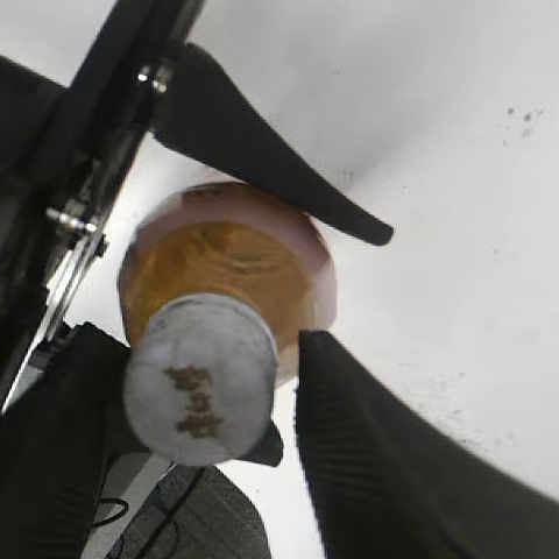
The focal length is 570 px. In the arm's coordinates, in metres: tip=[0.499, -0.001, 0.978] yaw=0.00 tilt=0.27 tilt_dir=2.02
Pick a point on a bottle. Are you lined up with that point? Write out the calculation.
Bottle: pixel (226, 273)
Going straight down, the gripper lands at: (202, 378)
Error right in the image ≈ 0.003 m
Error up in the image ≈ 0.018 m
Image right, in the arm's axes = (cos(yaw), sin(yaw)) = (cos(0.00), sin(0.00)) = (1.000, 0.000)
Image up, in the arm's axes = (-sin(yaw), cos(yaw)) = (0.000, 1.000)
Move = error right × image right + error up × image up = 0.003 × (1.000, 0.000) + 0.018 × (0.000, 1.000) = (0.003, 0.018) m
Goal = tip + move = (0.499, -0.001) + (0.003, 0.018) = (0.502, 0.017) m
Distance to move = √(0.003² + 0.018²) = 0.018 m
Lined up (within 0.02 m)? 0.018 < 0.02, so yes
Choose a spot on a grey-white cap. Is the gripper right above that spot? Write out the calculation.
Grey-white cap: pixel (203, 361)
Going straight down, the gripper lands at: (202, 378)
Error right in the image ≈ 0.001 m
Error up in the image ≈ 0.009 m
Image right, in the arm's axes = (cos(yaw), sin(yaw)) = (cos(0.00), sin(0.00)) = (1.000, 0.000)
Image up, in the arm's axes = (-sin(yaw), cos(yaw)) = (0.000, 1.000)
Move = error right × image right + error up × image up = 0.001 × (1.000, 0.000) + 0.009 × (0.000, 1.000) = (0.001, 0.009) m
Goal = tip + move = (0.499, -0.001) + (0.001, 0.009) = (0.500, 0.008) m
Distance to move = √(0.001² + 0.009²) = 0.009 m
Lined up (within 0.02 m)? 0.009 < 0.02, so yes
